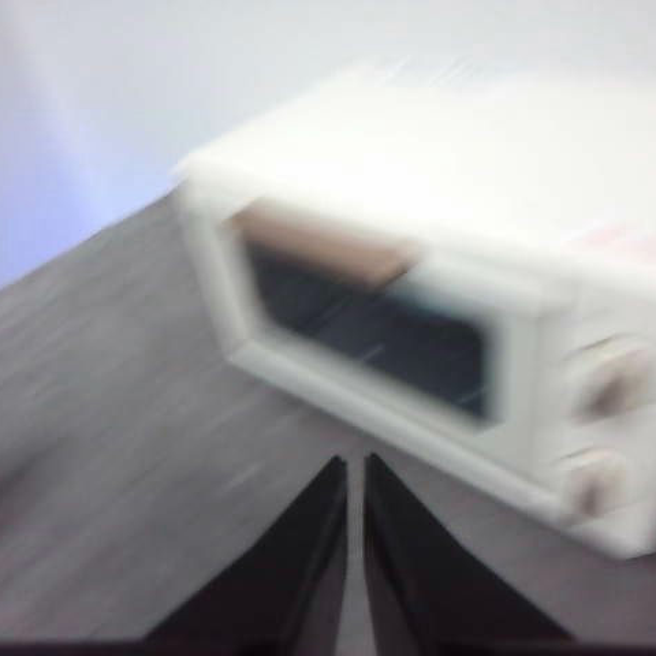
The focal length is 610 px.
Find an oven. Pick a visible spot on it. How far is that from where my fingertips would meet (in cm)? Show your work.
Where the fingertips would meet: at (357, 474), depth ≈ 12.3 cm
Oven: at (480, 293), depth ≈ 30.4 cm
Forward = object depth - fingertip depth = 30.4 - 12.3 = 18.1 cm
Right of the fingertips ≈ 6.2 cm
Down from the fingertips ≈ -4.6 cm
Distance = √(forward² + right² + down²) = √(18.1² + 6.2² + (-4.6)²) = 19.7 cm
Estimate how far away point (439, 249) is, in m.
0.30
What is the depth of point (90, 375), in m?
0.60
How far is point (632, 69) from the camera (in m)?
0.56
